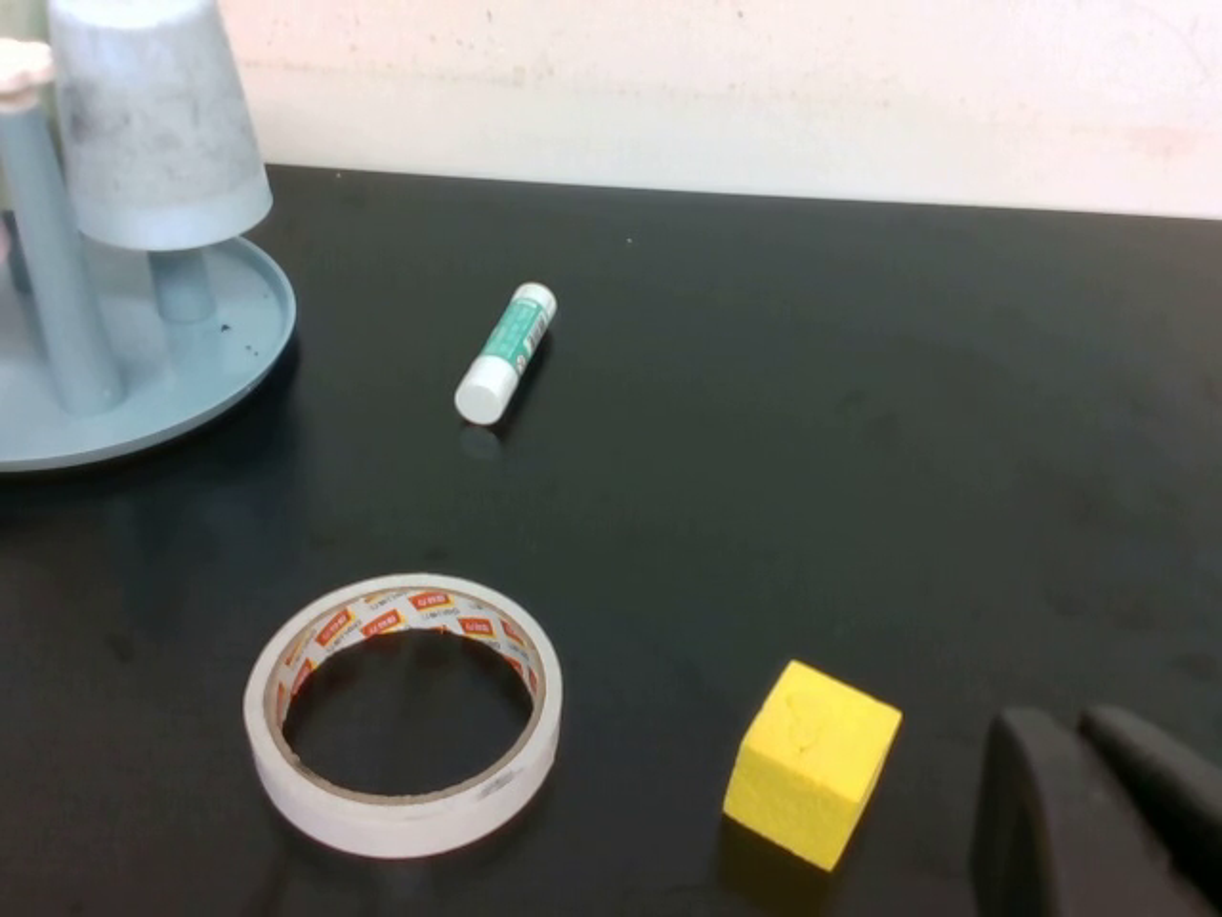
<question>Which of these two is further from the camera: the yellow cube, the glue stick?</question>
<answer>the glue stick</answer>
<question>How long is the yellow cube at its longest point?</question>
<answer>2.0 inches</answer>
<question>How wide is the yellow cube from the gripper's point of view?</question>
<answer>1.4 inches</answer>
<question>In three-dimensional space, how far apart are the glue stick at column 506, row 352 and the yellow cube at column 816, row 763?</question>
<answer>9.1 inches</answer>
